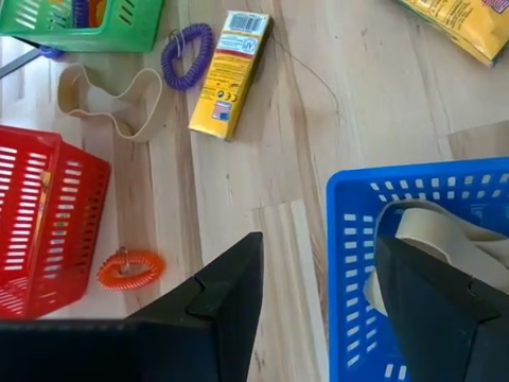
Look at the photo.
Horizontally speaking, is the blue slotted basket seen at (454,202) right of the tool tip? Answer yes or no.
Yes
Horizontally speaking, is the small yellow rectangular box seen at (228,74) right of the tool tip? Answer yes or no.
No
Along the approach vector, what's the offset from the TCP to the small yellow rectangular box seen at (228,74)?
Looks like 168 mm.
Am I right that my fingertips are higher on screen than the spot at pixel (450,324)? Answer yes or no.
Yes.
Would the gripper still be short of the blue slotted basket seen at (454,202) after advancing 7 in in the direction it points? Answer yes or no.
No
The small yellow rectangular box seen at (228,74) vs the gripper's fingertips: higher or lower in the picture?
The small yellow rectangular box seen at (228,74) is higher in the picture.
